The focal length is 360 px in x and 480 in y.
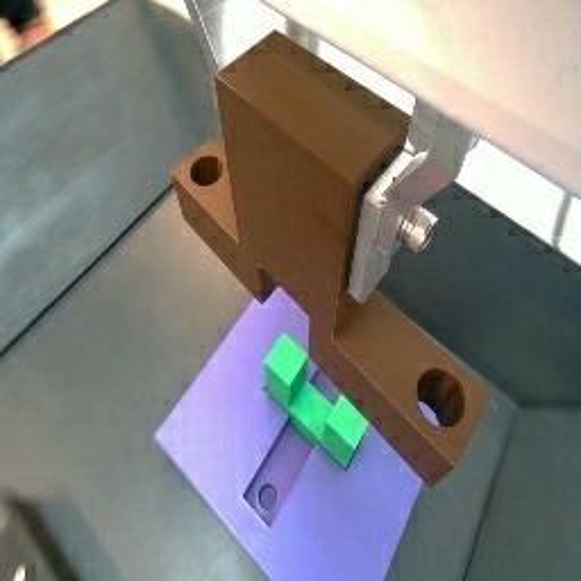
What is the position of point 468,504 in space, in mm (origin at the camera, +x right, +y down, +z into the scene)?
(201, 175, 381)

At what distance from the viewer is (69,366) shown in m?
0.439

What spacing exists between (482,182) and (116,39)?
1.713 feet

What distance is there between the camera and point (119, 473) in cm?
39.0

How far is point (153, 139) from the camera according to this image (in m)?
0.547

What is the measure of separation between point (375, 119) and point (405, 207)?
2.3cm

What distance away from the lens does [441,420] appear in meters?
0.169

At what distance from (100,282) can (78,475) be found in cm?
19.4

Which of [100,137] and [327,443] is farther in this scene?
[100,137]

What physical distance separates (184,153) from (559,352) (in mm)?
541

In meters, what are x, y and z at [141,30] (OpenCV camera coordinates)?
(-0.219, -0.300, 0.539)

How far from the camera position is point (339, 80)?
0.120m

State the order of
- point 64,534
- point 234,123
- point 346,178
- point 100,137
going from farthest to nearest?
point 100,137
point 64,534
point 234,123
point 346,178

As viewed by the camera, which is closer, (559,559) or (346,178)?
(346,178)

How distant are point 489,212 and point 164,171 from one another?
451 mm

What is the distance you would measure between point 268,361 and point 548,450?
0.306 metres

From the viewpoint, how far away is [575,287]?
0.335 m

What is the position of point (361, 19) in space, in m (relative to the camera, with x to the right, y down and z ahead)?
(0.016, -0.042, 0.073)

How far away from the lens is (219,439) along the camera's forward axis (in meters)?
0.355

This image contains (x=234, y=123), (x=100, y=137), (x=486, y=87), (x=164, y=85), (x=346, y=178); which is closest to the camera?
(x=486, y=87)

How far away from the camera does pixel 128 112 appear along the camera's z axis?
20.82 inches

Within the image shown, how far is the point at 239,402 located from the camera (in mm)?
371

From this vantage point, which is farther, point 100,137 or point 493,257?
point 100,137
